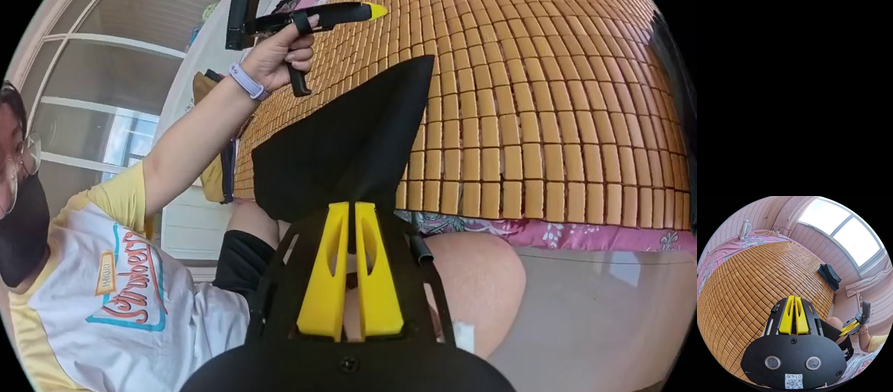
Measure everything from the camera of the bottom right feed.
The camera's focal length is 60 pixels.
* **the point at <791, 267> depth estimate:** 44.8 cm
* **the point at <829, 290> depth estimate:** 53.5 cm
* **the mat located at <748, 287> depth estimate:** 25.7 cm
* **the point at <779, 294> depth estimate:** 31.9 cm
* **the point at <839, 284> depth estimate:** 146.5 cm
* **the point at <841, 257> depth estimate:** 96.2 cm
